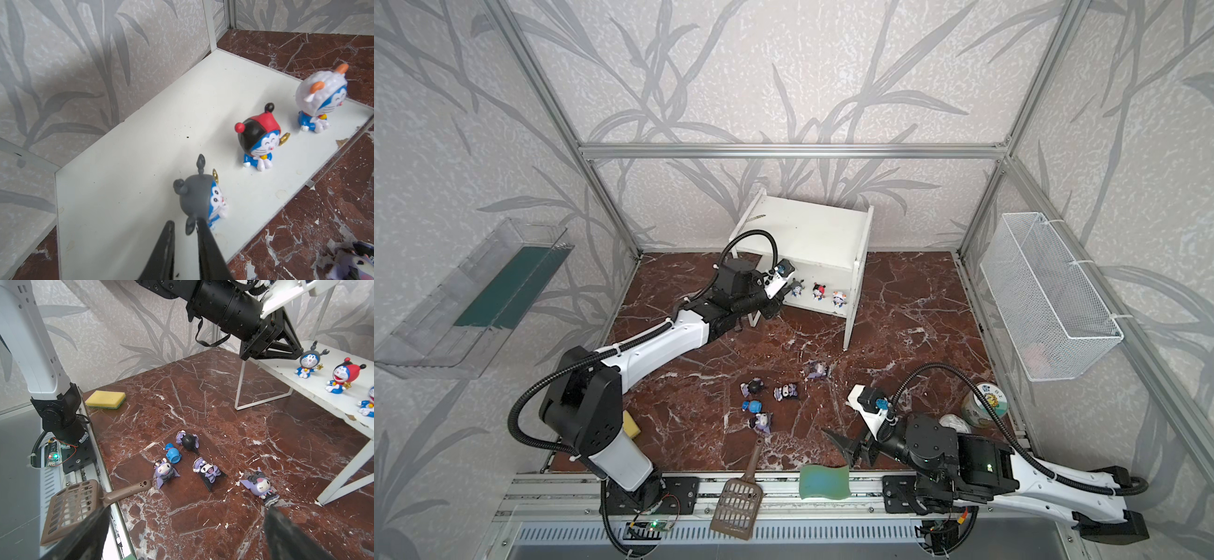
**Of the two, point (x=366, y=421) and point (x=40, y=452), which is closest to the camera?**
Point (x=366, y=421).

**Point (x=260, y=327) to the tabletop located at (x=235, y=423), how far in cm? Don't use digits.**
Twenty-six centimetres.

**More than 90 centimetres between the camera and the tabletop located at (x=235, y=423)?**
No.

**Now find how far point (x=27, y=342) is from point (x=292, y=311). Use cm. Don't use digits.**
Seventy-seven centimetres.

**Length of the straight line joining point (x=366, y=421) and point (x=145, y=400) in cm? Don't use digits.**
Fifty-three centimetres.

